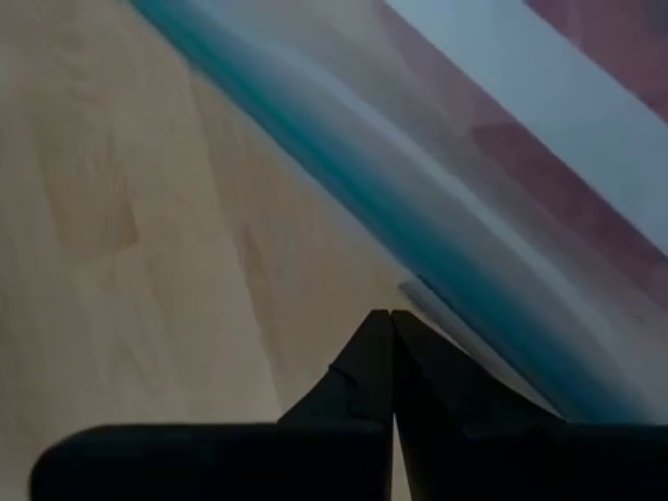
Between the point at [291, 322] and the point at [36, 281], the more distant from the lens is the point at [36, 281].
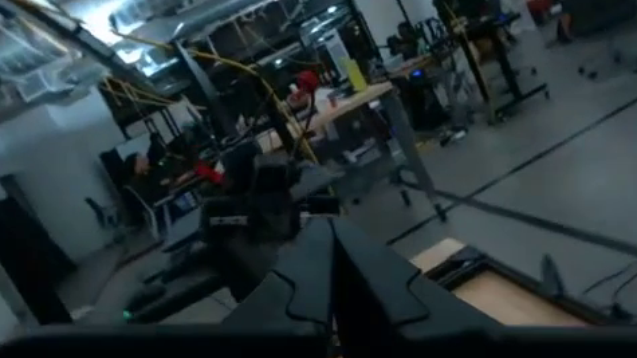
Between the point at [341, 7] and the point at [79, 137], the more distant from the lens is the point at [341, 7].
